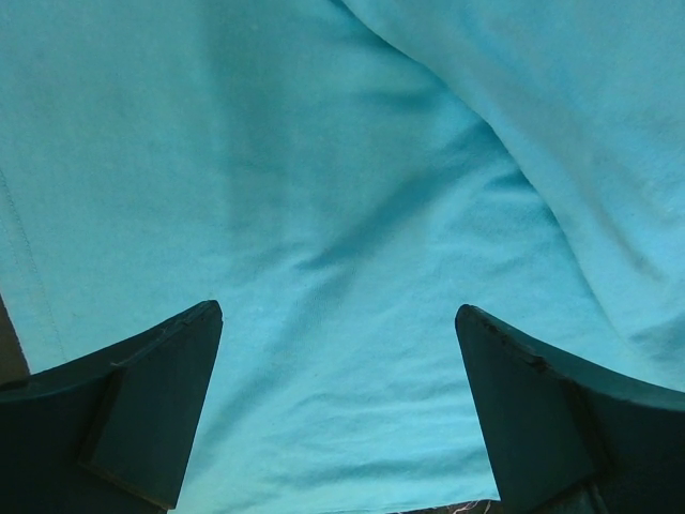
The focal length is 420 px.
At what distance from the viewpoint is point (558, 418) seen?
8.3 centimetres

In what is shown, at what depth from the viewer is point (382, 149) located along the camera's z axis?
0.178 metres

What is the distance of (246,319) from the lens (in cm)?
20.9

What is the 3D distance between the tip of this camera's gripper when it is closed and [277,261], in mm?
58

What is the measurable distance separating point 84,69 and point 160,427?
5.27 inches

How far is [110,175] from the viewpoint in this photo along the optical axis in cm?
17.1

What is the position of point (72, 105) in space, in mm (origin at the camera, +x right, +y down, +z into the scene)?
(-104, -59, 158)

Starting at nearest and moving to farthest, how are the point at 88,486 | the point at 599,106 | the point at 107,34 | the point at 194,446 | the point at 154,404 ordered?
the point at 88,486, the point at 154,404, the point at 107,34, the point at 599,106, the point at 194,446

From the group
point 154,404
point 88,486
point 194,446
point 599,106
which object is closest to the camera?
point 88,486

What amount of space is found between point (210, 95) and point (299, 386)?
152 millimetres

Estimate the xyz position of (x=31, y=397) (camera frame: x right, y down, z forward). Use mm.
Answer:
(-47, 21, 62)

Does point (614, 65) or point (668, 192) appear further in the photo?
point (668, 192)

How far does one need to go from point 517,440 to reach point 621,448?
0.131ft

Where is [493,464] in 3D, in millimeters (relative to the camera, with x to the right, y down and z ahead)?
(42, 58, 117)

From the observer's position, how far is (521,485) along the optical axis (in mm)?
99

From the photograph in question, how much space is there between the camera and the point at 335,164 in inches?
7.04

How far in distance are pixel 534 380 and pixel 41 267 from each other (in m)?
0.203

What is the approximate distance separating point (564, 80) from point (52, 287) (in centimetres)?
24.1

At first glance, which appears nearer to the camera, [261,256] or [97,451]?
[97,451]

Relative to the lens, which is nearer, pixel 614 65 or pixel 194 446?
pixel 614 65

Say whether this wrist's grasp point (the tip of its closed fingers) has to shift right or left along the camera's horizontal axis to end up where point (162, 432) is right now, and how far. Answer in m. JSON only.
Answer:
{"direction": "left", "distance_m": 0.043}

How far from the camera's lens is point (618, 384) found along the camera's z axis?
80mm

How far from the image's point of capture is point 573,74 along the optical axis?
16.8 cm

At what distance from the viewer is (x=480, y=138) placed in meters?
0.180

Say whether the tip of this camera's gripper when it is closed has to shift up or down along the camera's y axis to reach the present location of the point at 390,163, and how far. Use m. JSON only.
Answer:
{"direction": "up", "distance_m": 0.062}

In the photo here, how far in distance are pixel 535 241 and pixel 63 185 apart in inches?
8.43

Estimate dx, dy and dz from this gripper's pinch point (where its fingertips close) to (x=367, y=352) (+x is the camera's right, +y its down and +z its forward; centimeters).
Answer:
(1.5, 3.0, 7.6)
